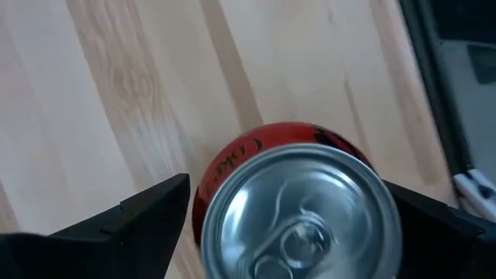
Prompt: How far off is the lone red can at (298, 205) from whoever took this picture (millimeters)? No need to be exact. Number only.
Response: 74

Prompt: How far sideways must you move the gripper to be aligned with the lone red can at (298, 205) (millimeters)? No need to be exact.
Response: 4 to the right

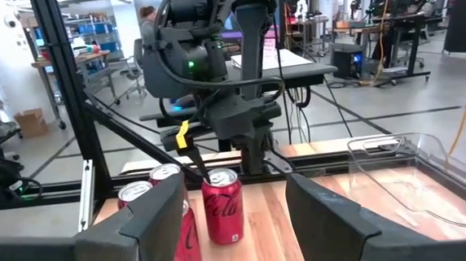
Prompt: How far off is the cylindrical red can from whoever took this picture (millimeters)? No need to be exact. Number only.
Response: 417

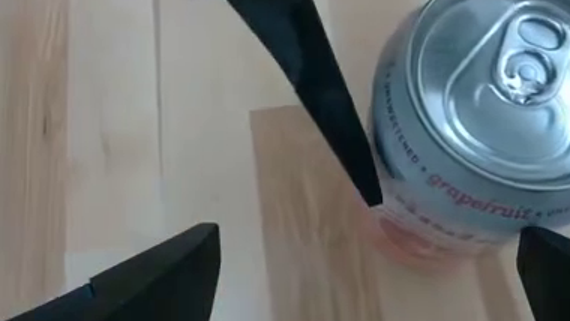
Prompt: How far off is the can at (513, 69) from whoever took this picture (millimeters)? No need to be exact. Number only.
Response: 107

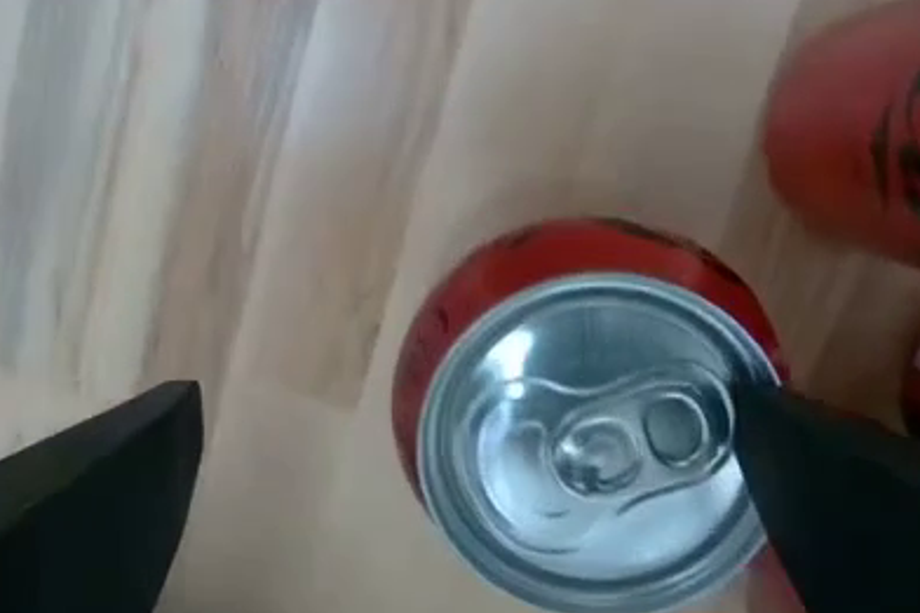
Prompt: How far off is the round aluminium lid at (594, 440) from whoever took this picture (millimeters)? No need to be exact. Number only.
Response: 122

